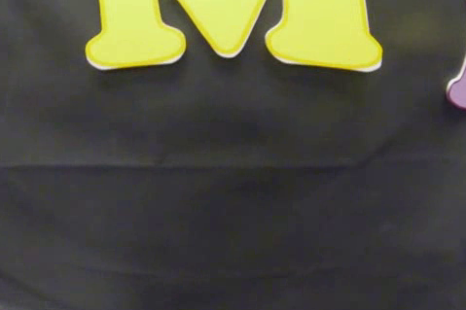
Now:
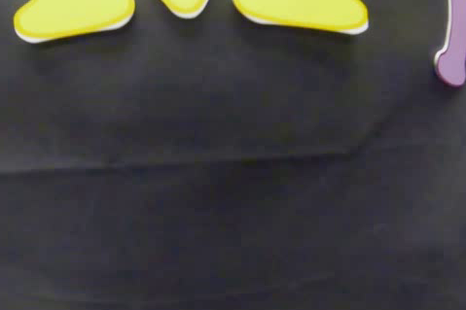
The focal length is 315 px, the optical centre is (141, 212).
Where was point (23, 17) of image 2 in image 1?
[93, 47]
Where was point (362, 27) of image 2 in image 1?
[376, 65]
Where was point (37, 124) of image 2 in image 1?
[101, 130]
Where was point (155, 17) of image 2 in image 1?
[201, 54]
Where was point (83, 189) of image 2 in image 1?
[135, 182]
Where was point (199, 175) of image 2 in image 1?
[230, 177]
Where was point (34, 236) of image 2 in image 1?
[89, 217]
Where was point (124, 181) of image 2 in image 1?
[169, 178]
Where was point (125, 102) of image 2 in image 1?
[174, 118]
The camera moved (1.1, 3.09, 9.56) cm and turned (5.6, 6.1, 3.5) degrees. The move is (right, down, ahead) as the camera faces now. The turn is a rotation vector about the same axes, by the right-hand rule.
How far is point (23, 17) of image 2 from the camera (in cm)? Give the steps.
Match in image 1: (93, 47)
Lens distortion: too large to triangulate
Depth ≈ 24.0 cm
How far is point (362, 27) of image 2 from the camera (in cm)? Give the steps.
Match in image 1: (376, 65)
Lens distortion: too large to triangulate
Depth ≈ 21.1 cm
